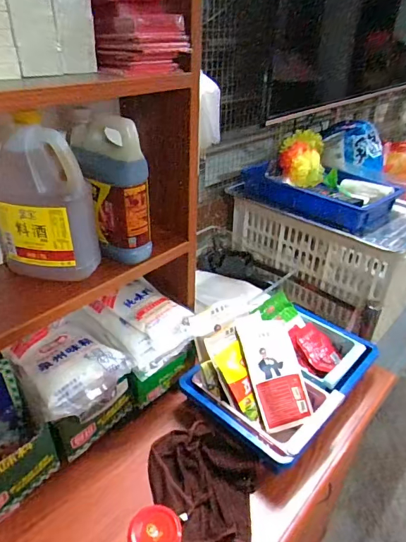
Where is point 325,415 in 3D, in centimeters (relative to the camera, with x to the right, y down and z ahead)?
(21.8, 25.6, 70.4)

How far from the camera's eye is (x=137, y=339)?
0.701 m

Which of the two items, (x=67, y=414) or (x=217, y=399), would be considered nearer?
(x=67, y=414)

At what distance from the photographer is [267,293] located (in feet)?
3.055

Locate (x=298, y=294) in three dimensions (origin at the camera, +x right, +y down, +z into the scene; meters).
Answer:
(0.265, 0.066, 1.103)

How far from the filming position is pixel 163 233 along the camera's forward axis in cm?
75.9

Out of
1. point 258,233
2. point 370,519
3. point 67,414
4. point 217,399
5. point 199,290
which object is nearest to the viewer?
point 67,414

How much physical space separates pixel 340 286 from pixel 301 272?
0.364ft

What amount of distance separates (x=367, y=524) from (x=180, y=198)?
1.520m

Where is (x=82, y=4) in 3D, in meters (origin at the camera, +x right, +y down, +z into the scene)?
(-0.154, -0.341, 0.508)

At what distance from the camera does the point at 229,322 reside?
0.755 m

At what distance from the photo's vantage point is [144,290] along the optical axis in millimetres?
788

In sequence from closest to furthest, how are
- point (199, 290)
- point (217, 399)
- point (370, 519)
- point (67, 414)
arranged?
point (67, 414) < point (217, 399) < point (199, 290) < point (370, 519)

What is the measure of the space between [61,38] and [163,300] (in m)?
0.447

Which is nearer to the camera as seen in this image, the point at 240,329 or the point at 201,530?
the point at 201,530

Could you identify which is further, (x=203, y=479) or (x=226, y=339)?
(x=226, y=339)

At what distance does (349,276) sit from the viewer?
0.977m

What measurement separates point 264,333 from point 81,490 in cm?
41.6

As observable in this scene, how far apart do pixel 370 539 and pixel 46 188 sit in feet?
5.552

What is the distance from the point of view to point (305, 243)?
1.035 metres

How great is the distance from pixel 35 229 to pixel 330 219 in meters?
0.696

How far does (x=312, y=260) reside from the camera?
103.5cm

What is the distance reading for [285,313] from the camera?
93.1 cm
